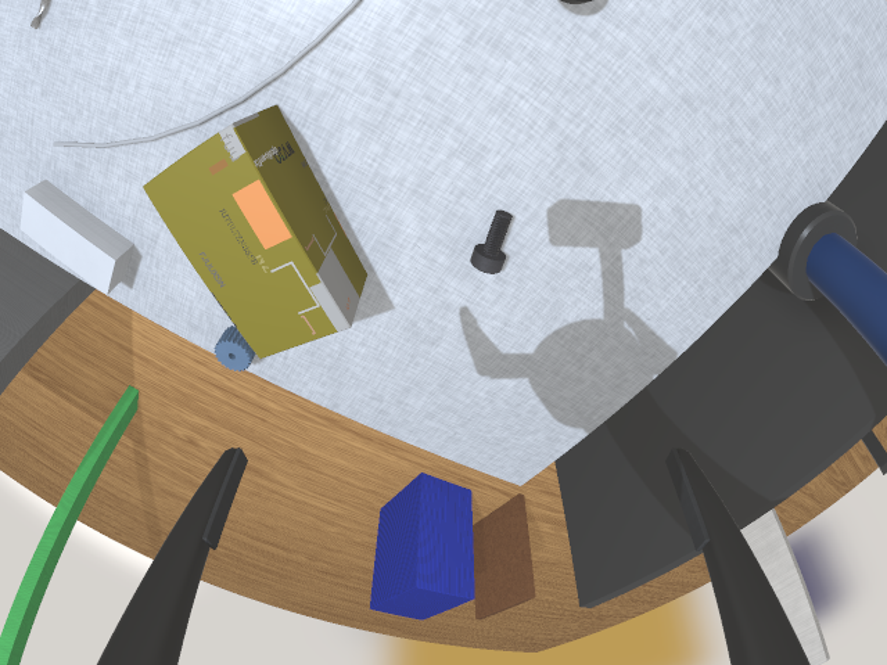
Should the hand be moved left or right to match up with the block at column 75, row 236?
left
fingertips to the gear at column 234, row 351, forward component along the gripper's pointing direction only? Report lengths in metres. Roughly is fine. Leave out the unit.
0.19
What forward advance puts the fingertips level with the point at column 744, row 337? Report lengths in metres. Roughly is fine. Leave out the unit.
0.25
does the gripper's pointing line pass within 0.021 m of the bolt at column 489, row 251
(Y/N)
N
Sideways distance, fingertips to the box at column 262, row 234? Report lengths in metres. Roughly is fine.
left: 0.11
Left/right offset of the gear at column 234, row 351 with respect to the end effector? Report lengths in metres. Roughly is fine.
left: 0.18
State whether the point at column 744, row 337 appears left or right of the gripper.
right
